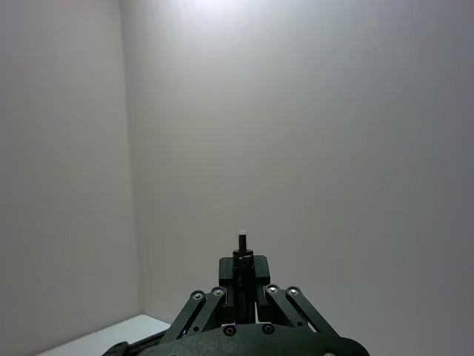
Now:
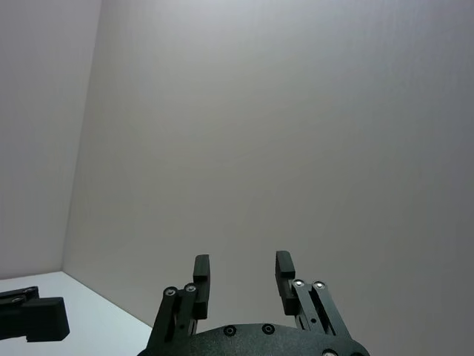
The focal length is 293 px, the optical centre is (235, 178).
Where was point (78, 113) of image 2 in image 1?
[125, 180]
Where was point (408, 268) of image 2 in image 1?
[444, 254]
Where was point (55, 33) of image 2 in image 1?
[94, 121]
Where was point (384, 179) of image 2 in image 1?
[401, 181]
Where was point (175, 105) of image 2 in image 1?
[206, 155]
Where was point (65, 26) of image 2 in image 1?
[100, 112]
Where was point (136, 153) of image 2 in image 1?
[182, 202]
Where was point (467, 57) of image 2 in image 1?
[443, 65]
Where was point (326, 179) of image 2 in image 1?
[351, 191]
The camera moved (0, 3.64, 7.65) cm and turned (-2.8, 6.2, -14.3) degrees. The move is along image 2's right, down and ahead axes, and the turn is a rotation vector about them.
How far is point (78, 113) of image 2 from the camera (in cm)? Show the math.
Same point in image 1: (125, 180)
Lens distortion: small
With the camera's turn undone = (125, 180) rotated by (2.8, -6.2, 14.3) degrees = (92, 133)
Shift in y = 133 − 113 = 20 px
Pixels from centre = 133 − 178 = -45 px
Depth = (focal length × move down − pixels from centre × move ahead) ÷ shift = (293 × 3.64 − (-45) × 7.65) ÷ 20 = (1066.52 − (-344.25)) ÷ 20 = 1410.77 ÷ 20 = 70.5 cm
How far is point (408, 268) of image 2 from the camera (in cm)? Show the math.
Same point in image 1: (444, 254)
Lens distortion: small
With the camera's turn undone = (444, 254) rotated by (2.8, -6.2, 14.3) degrees = (376, 276)
Shift in x = 376 − 408 = -32 px
Pixels from centre = 376 − 235 = 141 px
Depth = (focal length × move right − pixels from centre × move ahead) ÷ shift = (293 × 0 − 141 × 7.65) ÷ (-32) = (0 − 1078.65) ÷ (-32) = -1078.65 ÷ (-32) = 33.7 cm
